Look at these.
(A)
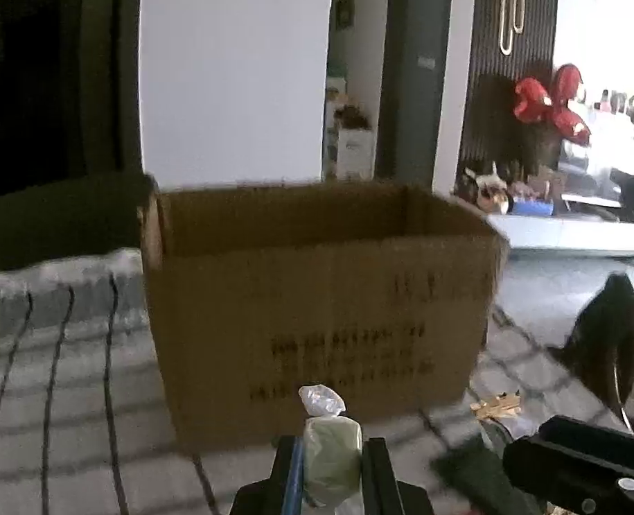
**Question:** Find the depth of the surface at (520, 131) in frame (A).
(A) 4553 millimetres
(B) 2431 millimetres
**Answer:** (B)

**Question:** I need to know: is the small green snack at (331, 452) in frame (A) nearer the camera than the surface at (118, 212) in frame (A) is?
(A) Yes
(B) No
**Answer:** (A)

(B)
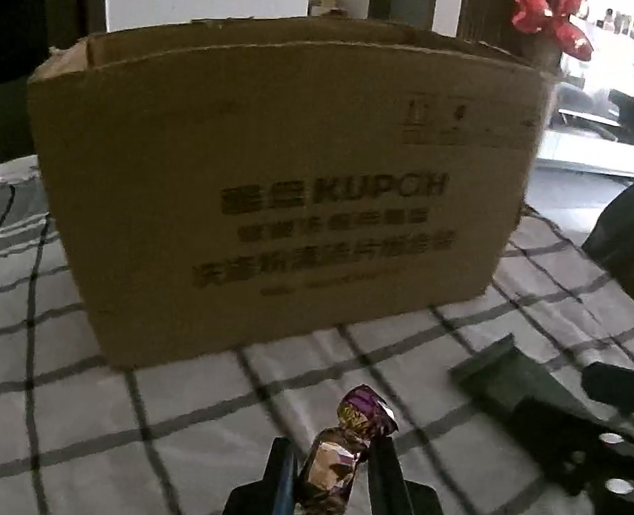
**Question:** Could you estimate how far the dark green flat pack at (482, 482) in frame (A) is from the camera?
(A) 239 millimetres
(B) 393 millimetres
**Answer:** (A)

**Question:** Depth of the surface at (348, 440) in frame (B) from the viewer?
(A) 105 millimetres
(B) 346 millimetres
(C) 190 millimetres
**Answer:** (A)

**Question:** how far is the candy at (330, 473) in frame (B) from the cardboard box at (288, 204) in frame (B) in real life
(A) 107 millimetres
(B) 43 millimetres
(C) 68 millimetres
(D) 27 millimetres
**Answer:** (A)

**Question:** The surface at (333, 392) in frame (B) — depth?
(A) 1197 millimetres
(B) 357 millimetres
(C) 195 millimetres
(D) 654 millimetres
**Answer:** (C)

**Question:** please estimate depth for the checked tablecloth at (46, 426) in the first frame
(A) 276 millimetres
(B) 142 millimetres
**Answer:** (A)

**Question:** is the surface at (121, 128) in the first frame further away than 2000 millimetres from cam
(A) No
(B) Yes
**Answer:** (A)

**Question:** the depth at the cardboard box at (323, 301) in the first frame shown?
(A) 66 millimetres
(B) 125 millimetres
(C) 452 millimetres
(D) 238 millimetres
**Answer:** (D)

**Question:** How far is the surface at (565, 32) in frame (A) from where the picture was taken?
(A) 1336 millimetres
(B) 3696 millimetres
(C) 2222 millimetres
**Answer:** (C)

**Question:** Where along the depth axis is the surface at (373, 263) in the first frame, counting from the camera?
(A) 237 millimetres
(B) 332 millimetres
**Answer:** (A)

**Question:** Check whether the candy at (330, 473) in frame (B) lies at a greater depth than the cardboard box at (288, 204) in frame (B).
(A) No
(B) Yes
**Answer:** (A)

